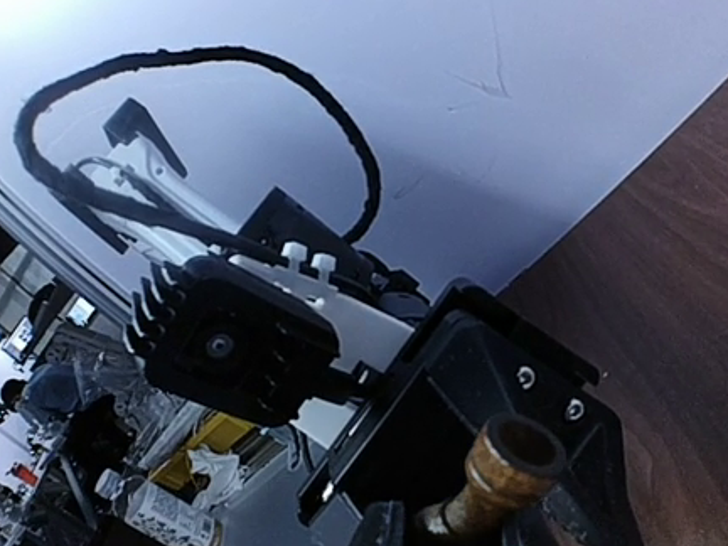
(1) How much distance separates the camera from the point at 587,71? (in inches)
Solution: 22.4 inches
(2) Which one is closer to the lens, the point at 83,445 or the point at 535,218, in this image?
Solution: the point at 535,218
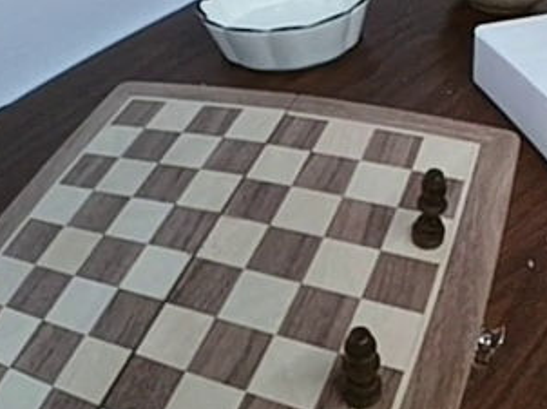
(3) How much distance separates the camera from the point at 247,386? (in inches)
Solution: 9.8 inches
(4) Which one is closer to the lens, the point at 314,292 or the point at 19,4, in this image?
Solution: the point at 314,292
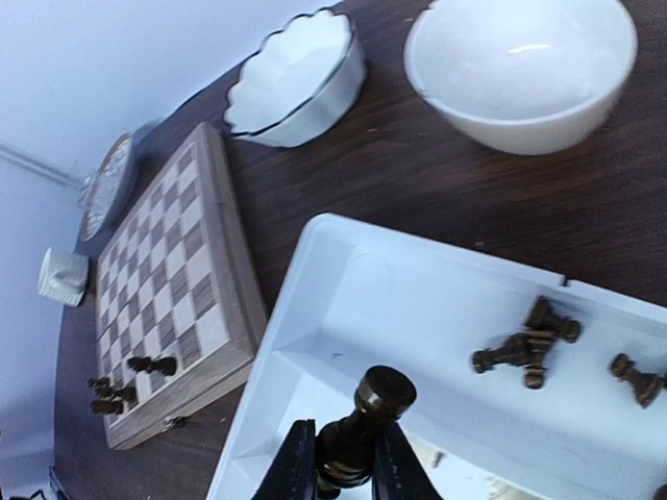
(5) How much distance separates the camera from the point at 469,324? (in inches)
Solution: 6.6 inches
(6) Which one is closer to the lens, the point at 482,439 or the point at 196,53, in this image?
Solution: the point at 482,439
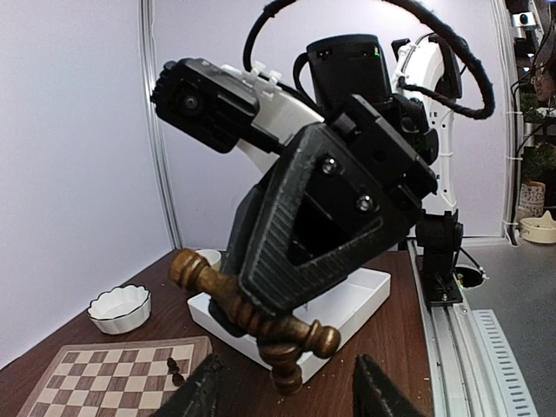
(7) How much distance separates the camera from the point at 181,320? (in inches)
Solution: 20.0 inches
(8) Which one is closer to the lens, the point at 340,401 or the point at 300,341, in this image?
Solution: the point at 300,341
